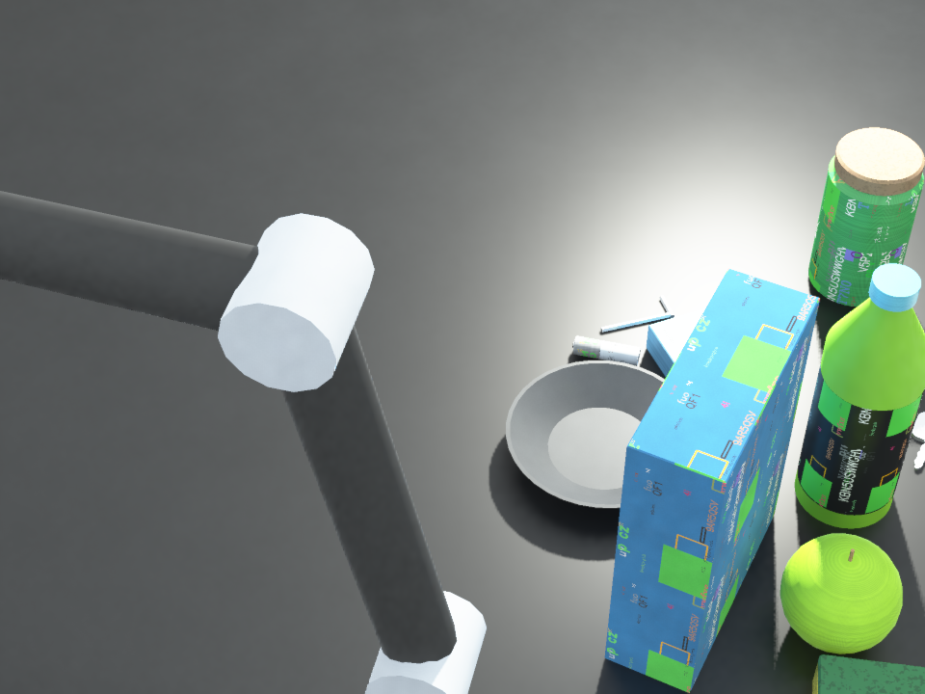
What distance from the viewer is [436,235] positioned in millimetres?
1387

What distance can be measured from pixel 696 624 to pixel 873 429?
18.4 cm

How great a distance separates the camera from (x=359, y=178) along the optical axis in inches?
56.57

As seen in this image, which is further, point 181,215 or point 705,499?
point 181,215

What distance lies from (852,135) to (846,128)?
220 millimetres

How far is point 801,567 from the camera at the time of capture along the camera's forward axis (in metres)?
1.079

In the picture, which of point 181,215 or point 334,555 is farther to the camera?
point 181,215

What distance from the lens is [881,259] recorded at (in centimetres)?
128.5

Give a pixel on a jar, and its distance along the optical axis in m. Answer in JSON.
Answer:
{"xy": [865, 212], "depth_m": 1.251}

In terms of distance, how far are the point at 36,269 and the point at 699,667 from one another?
20.44 inches

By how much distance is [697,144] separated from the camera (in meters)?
1.468

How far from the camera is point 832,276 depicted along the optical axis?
1.309 meters

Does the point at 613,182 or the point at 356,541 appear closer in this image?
the point at 356,541

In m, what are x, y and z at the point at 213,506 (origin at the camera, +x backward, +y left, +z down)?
(-1.192, 0.176, 0.113)

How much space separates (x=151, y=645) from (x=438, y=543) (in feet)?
0.677

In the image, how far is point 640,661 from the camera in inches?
42.77

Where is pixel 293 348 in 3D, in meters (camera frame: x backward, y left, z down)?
(-0.738, 0.074, 0.001)

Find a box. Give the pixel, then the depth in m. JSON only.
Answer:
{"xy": [706, 476], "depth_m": 0.934}

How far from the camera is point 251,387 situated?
127.1 centimetres
